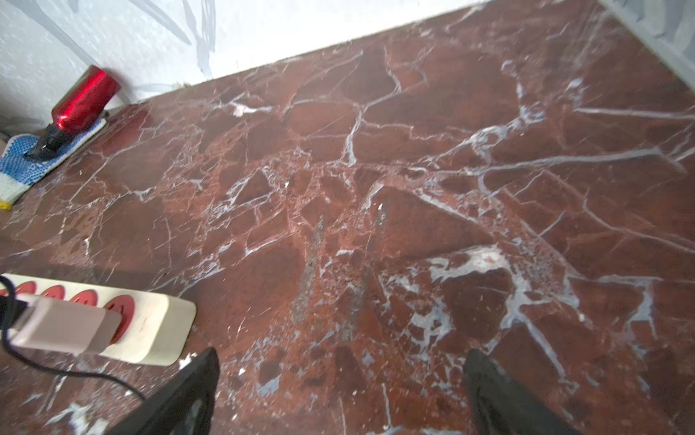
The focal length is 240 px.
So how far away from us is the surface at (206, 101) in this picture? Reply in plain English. Along the camera's viewing axis, the surface at (206, 101) is 38.6cm out.
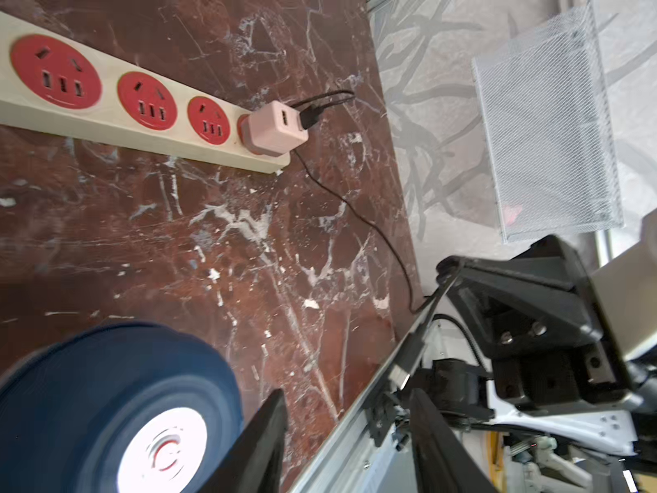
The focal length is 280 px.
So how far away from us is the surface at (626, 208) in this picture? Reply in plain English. Along the camera's viewing axis, the surface at (626, 208) is 49.6cm out.
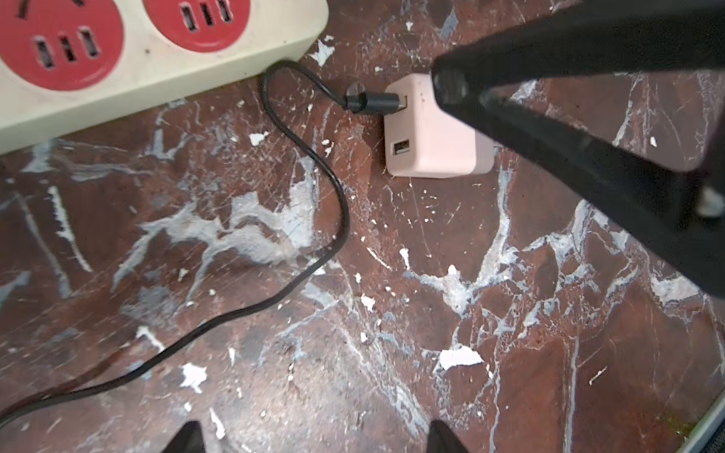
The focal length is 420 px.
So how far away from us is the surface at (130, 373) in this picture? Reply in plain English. Along the camera's viewing axis, the surface at (130, 373) is 15.1cm out.
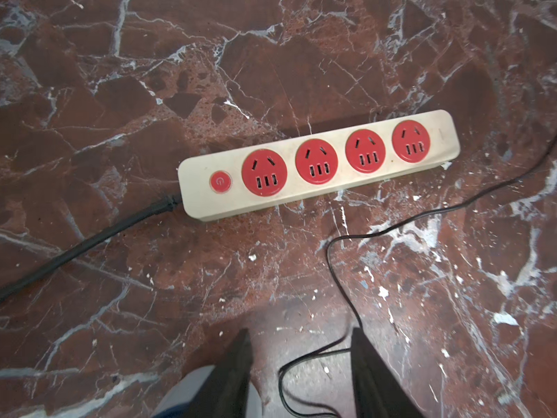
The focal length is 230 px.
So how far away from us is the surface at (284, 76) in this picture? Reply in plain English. Along the camera's viewing axis, the surface at (284, 76) is 23.4cm out.
